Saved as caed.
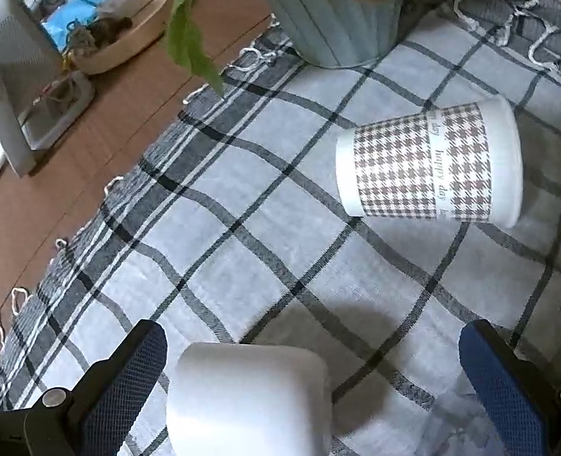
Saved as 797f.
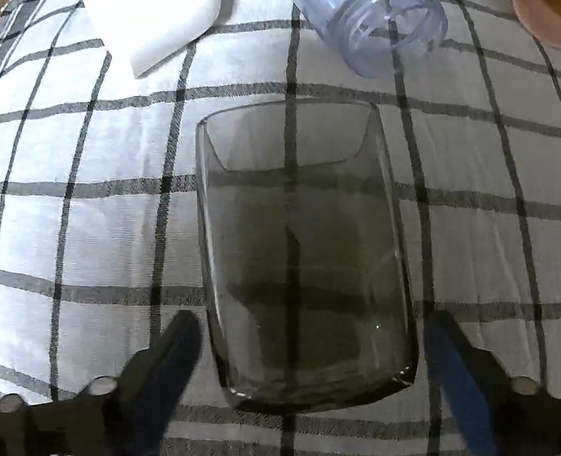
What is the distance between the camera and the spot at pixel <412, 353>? 13.7 centimetres
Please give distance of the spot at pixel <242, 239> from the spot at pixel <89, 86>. 14.4 centimetres
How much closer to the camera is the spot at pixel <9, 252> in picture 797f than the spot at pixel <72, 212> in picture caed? 14.8 centimetres
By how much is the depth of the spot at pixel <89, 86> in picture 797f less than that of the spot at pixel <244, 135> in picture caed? 8.2 centimetres
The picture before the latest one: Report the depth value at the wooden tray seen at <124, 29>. 38.4 centimetres
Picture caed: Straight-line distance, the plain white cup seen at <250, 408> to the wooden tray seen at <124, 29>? 45.7 centimetres
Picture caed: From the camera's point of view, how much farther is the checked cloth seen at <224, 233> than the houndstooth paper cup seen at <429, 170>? 8.2 centimetres
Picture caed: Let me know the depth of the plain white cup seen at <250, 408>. 13.1 centimetres
